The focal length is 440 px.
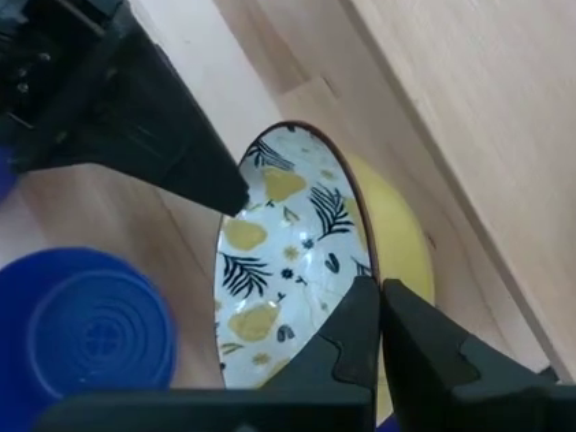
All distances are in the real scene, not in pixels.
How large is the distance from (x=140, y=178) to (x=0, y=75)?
0.05 metres

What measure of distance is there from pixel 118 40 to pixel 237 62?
0.19 metres

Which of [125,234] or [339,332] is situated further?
[125,234]

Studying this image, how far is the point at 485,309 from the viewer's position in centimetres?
28.8

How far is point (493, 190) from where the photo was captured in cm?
14.5

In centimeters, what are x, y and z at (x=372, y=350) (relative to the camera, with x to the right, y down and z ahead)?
(1.3, 2.1, 6.8)

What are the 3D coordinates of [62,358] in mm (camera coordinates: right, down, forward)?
(-142, 91, 296)

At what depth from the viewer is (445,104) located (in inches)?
5.87

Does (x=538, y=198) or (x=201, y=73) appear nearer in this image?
(x=538, y=198)

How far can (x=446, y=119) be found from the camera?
0.15 metres

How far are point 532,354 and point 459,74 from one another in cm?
22.4

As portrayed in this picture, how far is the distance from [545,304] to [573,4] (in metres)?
0.11

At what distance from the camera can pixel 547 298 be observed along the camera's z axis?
0.463 feet

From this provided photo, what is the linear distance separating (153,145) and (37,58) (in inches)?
1.54

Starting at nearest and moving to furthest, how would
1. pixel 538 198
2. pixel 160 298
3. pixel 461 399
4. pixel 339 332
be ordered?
pixel 461 399
pixel 339 332
pixel 538 198
pixel 160 298

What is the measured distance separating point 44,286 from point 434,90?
259mm

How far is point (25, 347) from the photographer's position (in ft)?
0.96

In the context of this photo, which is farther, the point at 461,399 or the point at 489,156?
the point at 489,156

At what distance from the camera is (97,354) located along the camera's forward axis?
295 mm

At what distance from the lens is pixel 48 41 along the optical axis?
127 mm

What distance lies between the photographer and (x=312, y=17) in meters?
0.31

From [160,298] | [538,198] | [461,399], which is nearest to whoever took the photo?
[461,399]

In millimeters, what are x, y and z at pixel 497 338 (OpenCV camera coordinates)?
(142, 83, 286)
